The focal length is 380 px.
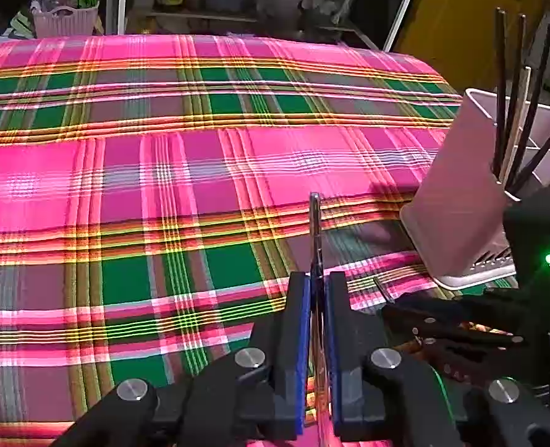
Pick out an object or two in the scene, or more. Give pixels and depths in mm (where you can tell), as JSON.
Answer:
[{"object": "thin chopstick", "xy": [316, 247]}, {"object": "plaid cloth", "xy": [90, 222], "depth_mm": 271}]

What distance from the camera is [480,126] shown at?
241 millimetres

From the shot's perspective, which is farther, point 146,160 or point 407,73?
point 407,73

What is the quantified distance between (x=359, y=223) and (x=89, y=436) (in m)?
0.294

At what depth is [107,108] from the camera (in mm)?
360

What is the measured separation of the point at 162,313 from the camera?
243 mm

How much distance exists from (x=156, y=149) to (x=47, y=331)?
19.3cm

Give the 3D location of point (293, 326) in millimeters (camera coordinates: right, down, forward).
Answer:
(4, 26, 94)

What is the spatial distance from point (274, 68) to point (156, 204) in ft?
0.947

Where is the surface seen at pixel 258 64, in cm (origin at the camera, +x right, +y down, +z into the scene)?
(-2.7, -21.4, 48.5)

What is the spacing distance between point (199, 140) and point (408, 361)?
31.7cm

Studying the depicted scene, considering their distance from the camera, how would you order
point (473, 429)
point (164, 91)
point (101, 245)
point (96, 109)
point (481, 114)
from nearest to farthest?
1. point (473, 429)
2. point (481, 114)
3. point (101, 245)
4. point (96, 109)
5. point (164, 91)

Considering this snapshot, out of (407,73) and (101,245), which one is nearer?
(101,245)

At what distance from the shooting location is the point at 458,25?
55.53 inches

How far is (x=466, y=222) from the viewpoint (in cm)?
26.9

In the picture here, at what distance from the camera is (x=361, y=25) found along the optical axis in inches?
59.87

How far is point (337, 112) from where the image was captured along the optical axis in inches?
17.39

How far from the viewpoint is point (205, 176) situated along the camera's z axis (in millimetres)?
328
